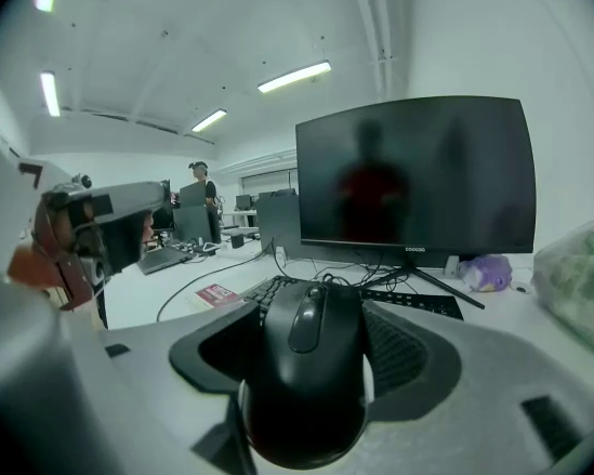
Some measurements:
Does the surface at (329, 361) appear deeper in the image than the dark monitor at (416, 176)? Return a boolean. false
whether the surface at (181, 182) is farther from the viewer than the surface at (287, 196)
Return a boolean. true
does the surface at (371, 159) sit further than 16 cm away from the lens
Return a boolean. true
